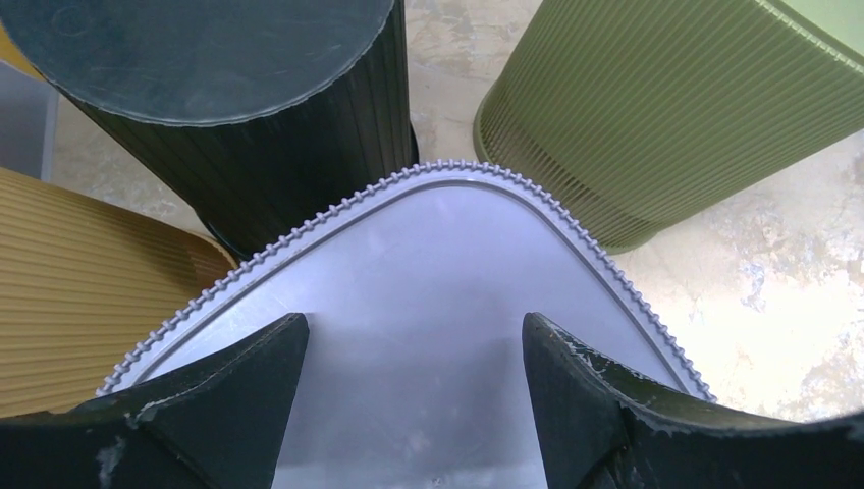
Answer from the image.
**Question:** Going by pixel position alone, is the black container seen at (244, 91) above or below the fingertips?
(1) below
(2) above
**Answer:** 2

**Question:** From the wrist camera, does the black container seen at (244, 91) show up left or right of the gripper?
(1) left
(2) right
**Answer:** 1

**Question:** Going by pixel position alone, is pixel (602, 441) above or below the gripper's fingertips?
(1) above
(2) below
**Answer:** 2

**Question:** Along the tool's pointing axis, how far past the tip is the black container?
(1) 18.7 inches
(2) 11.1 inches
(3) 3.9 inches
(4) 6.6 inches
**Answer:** 3

